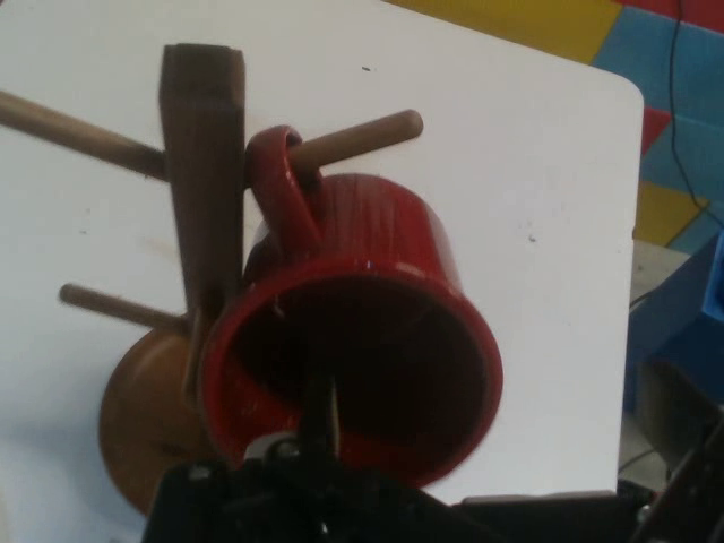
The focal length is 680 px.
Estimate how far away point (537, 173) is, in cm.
61.1
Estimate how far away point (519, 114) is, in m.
0.644
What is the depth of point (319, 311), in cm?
30.5
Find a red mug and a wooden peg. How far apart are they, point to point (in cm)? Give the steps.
Red mug: pixel (373, 339), depth ≈ 30.6 cm
Wooden peg: pixel (356, 138), depth ≈ 21.3 cm
Gap across the image ≈ 7.3 cm
Depth gap = 30.6 - 21.3 = 9.3 cm
Total distance = sqrt(gap across the image^2 + depth gap^2) = sqrt(7.3^2 + 9.3^2) = 11.8 cm
